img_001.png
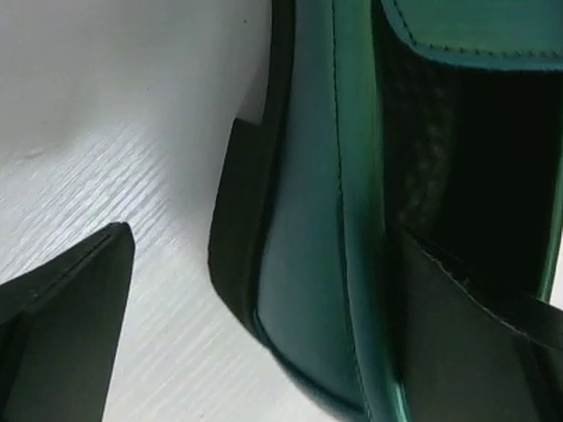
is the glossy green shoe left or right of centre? right
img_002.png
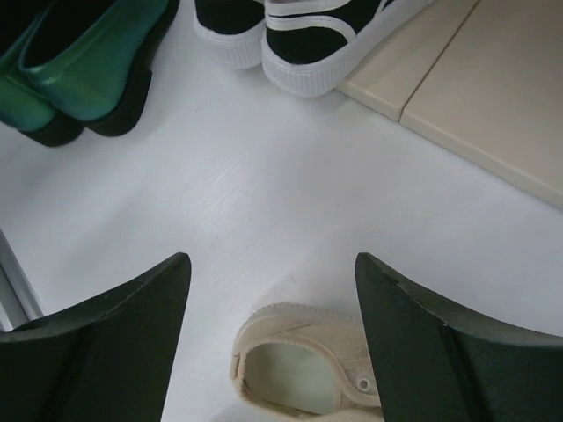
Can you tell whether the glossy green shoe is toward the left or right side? left
